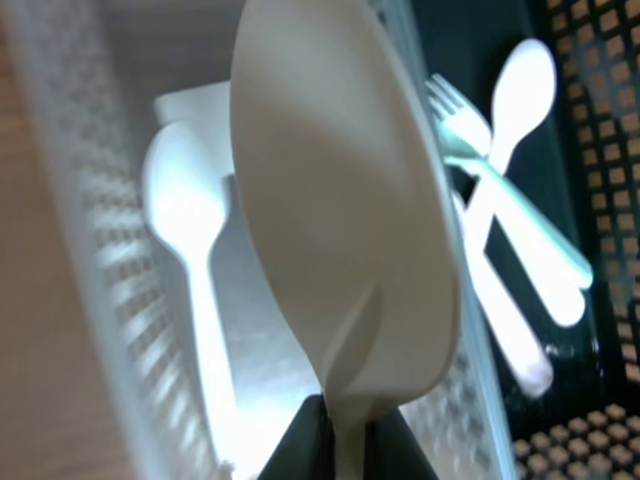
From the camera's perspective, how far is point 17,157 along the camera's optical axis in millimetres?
238

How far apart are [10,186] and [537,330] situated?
0.919ft

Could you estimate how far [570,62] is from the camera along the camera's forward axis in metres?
0.26

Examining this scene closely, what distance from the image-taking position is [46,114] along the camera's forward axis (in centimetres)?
24.0

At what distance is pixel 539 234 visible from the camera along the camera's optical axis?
27.0cm

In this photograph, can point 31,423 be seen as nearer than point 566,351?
Yes

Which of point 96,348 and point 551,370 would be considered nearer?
point 96,348

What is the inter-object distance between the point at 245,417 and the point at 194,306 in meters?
0.06

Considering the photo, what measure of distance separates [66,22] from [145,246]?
0.366 ft

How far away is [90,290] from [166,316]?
38 mm

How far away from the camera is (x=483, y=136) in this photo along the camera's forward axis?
0.859ft

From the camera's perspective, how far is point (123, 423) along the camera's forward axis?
247mm

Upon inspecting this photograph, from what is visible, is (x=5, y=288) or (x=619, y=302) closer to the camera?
(x=5, y=288)

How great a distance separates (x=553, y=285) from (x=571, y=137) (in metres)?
0.08

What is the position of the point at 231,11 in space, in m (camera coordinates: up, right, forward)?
(0.114, -0.044, 0.253)

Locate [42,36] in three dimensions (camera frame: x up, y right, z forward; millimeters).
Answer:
(95, -129, 239)

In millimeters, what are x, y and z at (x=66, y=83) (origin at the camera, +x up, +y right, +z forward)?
(74, -119, 241)

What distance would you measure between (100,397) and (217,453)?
0.207 ft

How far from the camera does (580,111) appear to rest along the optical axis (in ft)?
0.84

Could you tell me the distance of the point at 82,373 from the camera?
0.24 m

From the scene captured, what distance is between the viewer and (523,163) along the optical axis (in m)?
0.27
